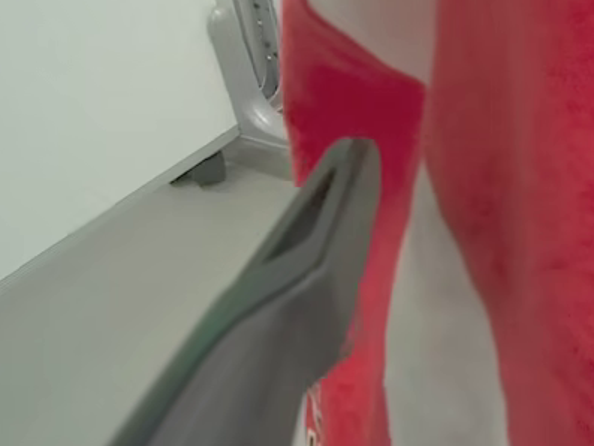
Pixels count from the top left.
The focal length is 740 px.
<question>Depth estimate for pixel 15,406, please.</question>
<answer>0.861 metres or so.</answer>
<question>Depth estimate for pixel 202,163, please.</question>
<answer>1.087 metres or so.</answer>
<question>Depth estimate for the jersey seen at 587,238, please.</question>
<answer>0.070 metres or so.</answer>
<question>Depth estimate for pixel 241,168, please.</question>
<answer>1.121 metres or so.</answer>
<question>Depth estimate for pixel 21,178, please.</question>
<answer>0.867 metres or so.</answer>
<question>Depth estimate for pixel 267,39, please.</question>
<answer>1.075 metres or so.</answer>
